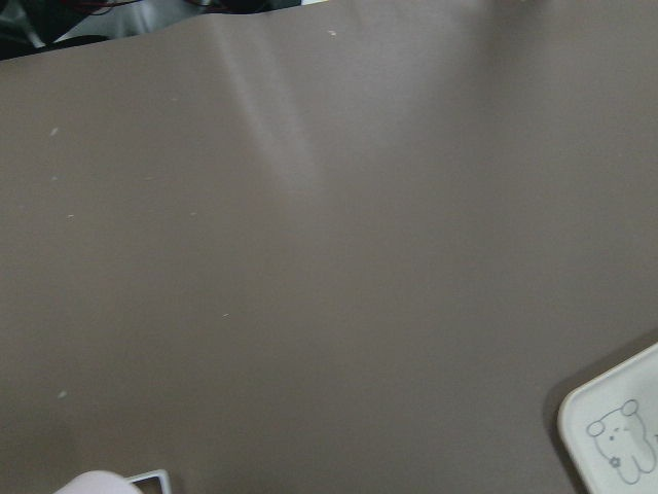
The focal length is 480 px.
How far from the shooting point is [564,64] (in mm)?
501

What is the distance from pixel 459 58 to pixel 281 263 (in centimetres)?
27.7

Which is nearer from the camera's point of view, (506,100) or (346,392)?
(346,392)

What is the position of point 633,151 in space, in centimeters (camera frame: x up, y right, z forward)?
(10.1, 31.4, 49.3)

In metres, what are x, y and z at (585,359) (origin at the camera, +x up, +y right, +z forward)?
(-0.101, 0.236, 0.441)

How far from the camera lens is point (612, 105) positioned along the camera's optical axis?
1.639 feet

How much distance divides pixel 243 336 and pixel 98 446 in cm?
13.6

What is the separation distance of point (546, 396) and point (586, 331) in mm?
74

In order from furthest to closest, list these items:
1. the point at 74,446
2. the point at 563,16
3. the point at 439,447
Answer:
the point at 563,16 > the point at 439,447 > the point at 74,446

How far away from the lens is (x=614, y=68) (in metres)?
0.510

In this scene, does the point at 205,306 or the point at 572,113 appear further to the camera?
the point at 572,113

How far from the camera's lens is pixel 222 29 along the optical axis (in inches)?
17.69

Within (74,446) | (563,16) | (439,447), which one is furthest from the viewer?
(563,16)

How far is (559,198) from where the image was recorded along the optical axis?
0.469 metres

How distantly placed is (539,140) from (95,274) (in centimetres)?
43.1

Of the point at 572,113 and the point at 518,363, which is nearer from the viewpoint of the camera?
the point at 518,363

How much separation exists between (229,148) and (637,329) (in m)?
0.419

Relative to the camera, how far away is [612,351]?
446 millimetres

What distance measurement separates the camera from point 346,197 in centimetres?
43.8

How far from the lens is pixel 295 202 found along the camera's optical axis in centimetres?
43.0

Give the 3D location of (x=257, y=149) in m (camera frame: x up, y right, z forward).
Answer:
(0.091, -0.065, 0.433)

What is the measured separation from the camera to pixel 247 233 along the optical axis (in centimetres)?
41.8

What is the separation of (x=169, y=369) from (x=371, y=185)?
0.777 ft
